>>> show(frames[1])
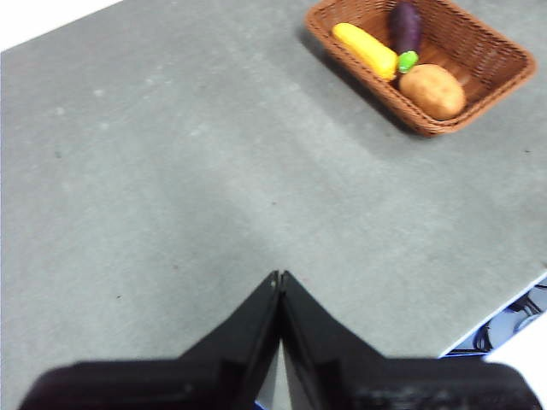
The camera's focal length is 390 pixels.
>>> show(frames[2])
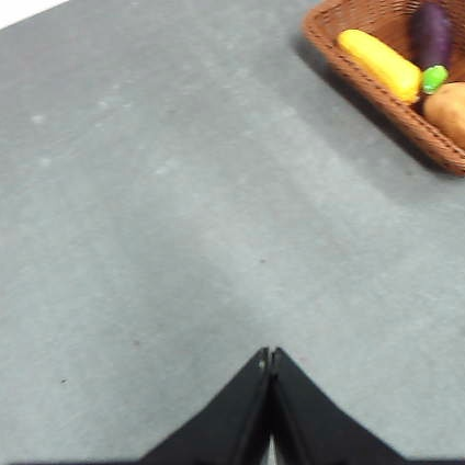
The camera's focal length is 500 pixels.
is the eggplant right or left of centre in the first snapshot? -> Right
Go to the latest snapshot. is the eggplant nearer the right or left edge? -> Right
